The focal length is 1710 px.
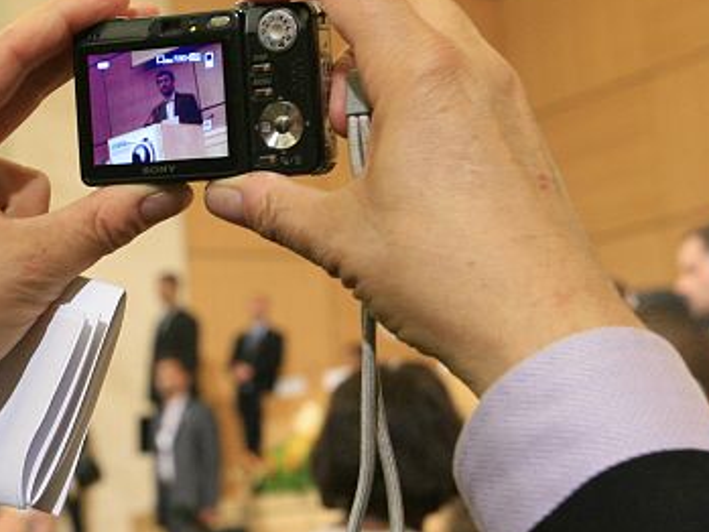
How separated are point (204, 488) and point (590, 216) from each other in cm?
334

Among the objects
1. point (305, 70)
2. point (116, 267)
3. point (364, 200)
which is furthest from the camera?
point (116, 267)

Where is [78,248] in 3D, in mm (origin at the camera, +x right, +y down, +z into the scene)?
(-158, -10, 968)

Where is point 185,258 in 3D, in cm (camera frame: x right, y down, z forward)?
(-109, -5, 1102)

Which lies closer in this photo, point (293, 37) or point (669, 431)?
point (669, 431)

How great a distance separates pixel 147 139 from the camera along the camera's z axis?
1011 mm

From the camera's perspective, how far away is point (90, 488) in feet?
33.7

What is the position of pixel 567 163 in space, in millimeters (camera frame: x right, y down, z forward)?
(1450, -699, 11784)

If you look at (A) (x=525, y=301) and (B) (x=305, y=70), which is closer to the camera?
(A) (x=525, y=301)

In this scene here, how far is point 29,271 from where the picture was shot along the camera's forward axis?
0.96m

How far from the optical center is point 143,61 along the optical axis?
1.01 meters

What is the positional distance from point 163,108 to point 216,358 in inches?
396

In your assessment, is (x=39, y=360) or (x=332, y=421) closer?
(x=39, y=360)

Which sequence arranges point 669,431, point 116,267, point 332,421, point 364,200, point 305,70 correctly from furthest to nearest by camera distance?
point 116,267 > point 332,421 > point 305,70 > point 364,200 > point 669,431

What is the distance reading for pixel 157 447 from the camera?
1007 cm

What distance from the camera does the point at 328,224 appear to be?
2.71ft

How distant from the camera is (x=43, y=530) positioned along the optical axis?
25.4 feet

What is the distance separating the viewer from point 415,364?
10.5 feet

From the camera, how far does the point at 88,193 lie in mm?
1002

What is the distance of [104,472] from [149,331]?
0.91 metres

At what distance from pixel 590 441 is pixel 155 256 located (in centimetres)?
1027

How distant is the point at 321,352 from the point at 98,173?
33.6 feet

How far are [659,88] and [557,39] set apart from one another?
3.61 feet
